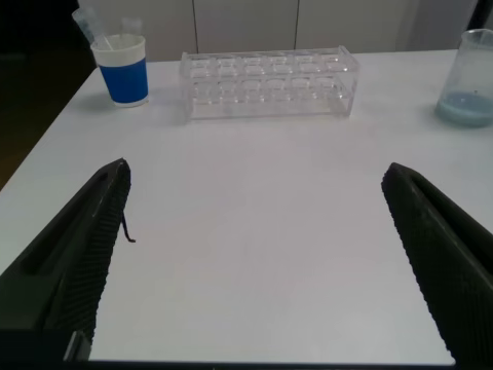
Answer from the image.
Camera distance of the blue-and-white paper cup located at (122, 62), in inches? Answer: 18.4 in from the camera.
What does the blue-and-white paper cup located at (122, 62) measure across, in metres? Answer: Probably around 0.064 m.
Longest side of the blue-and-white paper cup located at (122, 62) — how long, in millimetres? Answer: 105 mm.
